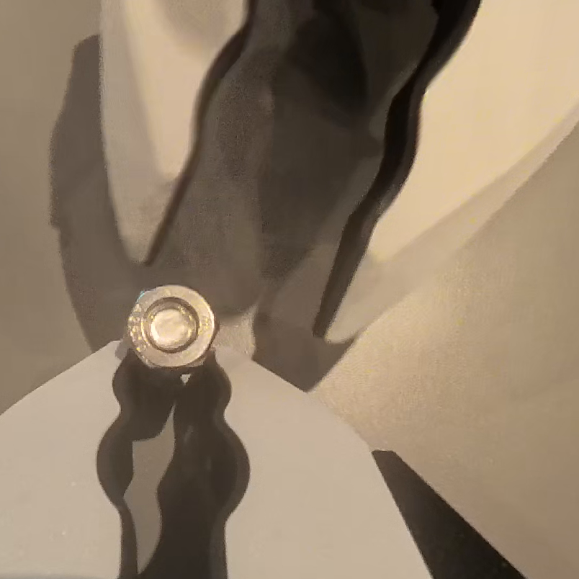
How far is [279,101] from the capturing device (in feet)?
0.571

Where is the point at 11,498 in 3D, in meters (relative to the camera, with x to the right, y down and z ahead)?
(-0.041, 0.030, 0.074)

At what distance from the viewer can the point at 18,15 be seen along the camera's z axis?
0.168 metres

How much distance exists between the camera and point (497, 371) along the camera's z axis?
16.0 centimetres

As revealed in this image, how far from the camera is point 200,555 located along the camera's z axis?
0.428ft

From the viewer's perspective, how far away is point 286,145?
170mm

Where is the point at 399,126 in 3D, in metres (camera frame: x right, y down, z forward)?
(0.016, -0.026, 0.110)

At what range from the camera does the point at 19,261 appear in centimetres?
14.5

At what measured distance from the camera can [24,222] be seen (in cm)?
14.9

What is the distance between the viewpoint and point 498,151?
4.16 inches

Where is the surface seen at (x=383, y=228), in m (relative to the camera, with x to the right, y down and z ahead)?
(0.014, -0.009, 0.106)

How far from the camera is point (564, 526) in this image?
150mm
